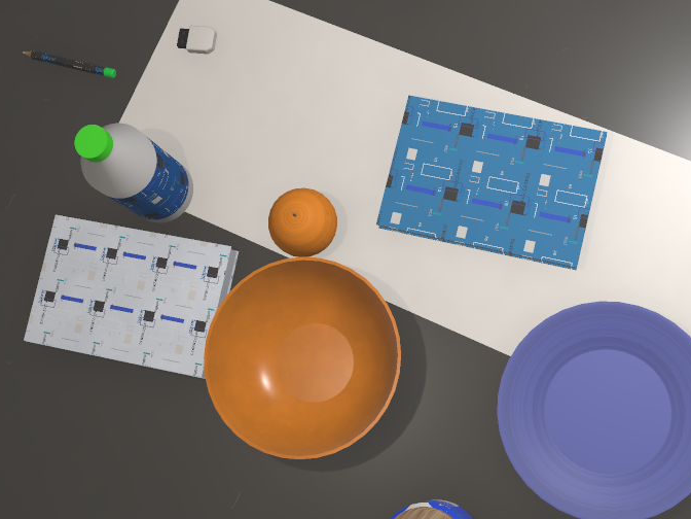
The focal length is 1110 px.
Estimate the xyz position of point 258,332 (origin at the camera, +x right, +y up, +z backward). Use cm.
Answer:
(-8.3, -6.9, -105.9)

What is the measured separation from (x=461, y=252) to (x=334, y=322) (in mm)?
138

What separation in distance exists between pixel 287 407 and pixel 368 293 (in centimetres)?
13.7

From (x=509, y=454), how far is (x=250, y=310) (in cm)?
27.5

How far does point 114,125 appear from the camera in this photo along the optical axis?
1001mm

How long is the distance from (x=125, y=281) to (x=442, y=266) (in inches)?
12.17

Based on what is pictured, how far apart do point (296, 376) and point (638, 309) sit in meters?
0.323

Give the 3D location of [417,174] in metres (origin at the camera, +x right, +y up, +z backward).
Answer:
(0.069, 0.081, -1.056)

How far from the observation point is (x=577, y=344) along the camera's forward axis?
1.007m

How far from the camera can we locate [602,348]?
1005 mm

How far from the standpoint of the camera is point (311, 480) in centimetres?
103.9

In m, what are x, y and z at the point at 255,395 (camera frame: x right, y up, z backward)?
(-0.085, -0.129, -1.046)

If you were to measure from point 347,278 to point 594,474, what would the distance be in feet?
0.929

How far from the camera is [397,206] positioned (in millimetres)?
1054

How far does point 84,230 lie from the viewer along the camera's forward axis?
3.615ft

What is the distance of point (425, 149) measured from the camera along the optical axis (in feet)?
3.475

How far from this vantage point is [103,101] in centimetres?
115.3

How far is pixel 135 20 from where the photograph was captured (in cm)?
116.3
